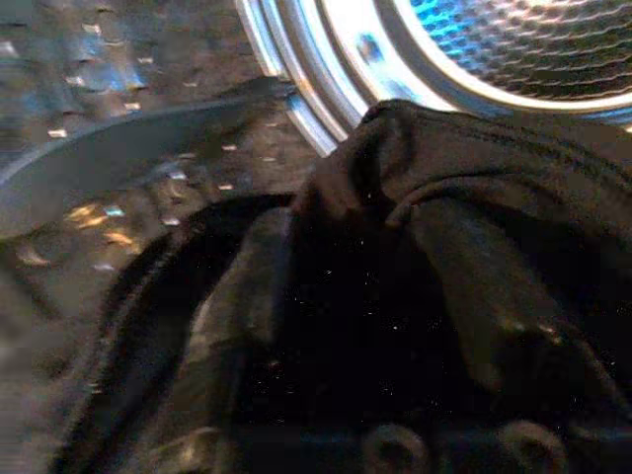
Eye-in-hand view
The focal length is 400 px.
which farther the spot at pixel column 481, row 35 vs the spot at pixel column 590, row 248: the spot at pixel column 481, row 35
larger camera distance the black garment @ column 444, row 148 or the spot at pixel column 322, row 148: the spot at pixel column 322, row 148
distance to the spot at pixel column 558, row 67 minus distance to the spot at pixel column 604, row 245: 0.257m
